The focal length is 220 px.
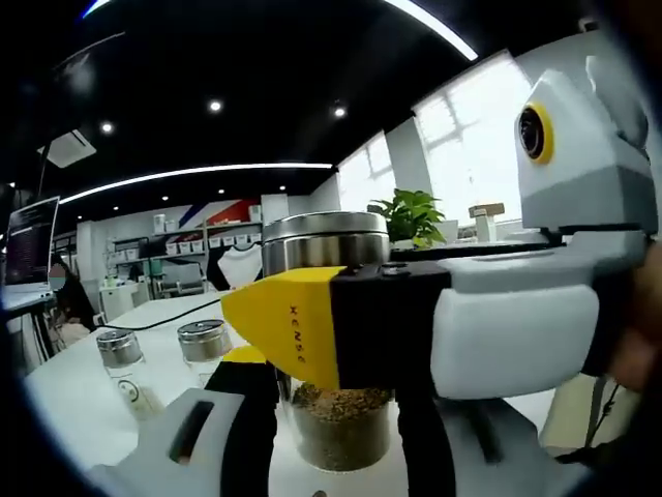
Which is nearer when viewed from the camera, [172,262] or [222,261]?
[222,261]

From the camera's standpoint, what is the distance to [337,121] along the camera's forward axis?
3.172 m

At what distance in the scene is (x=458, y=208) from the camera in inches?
88.03

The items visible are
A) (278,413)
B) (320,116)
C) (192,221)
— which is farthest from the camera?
(192,221)

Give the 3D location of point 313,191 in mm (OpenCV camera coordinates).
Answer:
(-630, -1462, 5601)

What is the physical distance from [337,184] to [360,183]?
33.24 inches

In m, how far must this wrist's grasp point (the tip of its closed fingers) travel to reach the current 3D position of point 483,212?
1.041

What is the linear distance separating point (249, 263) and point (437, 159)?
2436mm

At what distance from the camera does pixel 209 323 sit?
145mm

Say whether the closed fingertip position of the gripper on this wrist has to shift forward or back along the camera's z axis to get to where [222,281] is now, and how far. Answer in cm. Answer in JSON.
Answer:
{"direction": "forward", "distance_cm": 99.5}

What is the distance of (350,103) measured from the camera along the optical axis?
2.705 meters

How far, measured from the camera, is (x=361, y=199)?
392.0 cm

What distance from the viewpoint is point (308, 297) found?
0.044m

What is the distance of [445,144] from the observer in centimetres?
222.0

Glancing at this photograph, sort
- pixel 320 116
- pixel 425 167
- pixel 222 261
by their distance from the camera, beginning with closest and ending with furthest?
pixel 222 261 → pixel 425 167 → pixel 320 116

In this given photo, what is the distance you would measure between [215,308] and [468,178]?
2555mm

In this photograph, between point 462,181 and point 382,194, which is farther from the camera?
point 382,194

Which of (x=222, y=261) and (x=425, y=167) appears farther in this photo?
(x=425, y=167)

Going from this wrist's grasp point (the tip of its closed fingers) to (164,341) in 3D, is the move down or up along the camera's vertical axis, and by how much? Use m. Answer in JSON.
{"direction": "down", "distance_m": 0.136}

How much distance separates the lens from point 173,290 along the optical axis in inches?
129.94

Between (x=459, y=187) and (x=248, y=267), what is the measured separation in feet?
7.588

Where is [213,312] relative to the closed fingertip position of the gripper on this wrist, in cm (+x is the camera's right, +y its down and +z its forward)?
(-36.2, 14.3, 41.8)

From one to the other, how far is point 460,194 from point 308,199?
4.186 metres

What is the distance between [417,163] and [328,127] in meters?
1.694

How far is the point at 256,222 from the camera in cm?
488.4

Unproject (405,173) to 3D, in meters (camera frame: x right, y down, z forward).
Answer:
(0.961, -1.026, 2.836)

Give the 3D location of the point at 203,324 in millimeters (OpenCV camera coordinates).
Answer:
(-108, 63, 142)
